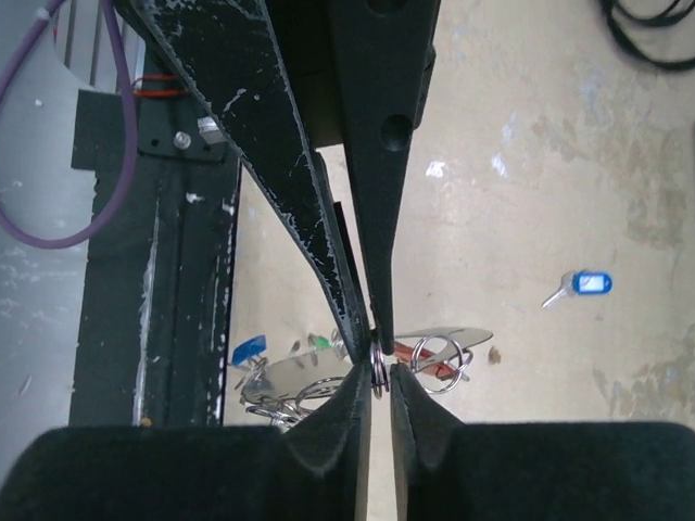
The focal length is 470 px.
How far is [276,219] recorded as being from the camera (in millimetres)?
426

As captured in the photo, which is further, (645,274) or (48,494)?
(645,274)

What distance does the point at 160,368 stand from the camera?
393mm

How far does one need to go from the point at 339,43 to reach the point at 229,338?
349mm

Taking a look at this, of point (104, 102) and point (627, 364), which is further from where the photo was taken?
point (627, 364)

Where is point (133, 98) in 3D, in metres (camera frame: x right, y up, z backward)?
(-0.176, 0.134, -0.405)

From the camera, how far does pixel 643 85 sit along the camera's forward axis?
510mm

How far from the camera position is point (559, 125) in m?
0.485

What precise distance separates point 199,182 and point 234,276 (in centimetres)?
8.5

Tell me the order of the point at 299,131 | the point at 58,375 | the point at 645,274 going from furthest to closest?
the point at 645,274 > the point at 58,375 > the point at 299,131

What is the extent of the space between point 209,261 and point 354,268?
0.952 feet

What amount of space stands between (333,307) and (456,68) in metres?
0.402

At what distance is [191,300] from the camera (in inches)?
15.90

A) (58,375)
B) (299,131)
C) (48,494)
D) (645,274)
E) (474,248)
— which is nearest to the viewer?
(48,494)

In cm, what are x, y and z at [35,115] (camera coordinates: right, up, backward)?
(-24.5, 11.4, -39.3)

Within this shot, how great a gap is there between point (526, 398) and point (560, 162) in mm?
248

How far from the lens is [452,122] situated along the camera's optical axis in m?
0.463

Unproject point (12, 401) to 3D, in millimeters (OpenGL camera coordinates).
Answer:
(-251, -106, -372)

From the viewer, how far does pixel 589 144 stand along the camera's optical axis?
0.490 m

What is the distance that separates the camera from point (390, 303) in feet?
0.485

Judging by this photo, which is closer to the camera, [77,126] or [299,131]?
[299,131]

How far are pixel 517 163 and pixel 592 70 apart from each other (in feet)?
0.487

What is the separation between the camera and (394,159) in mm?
117
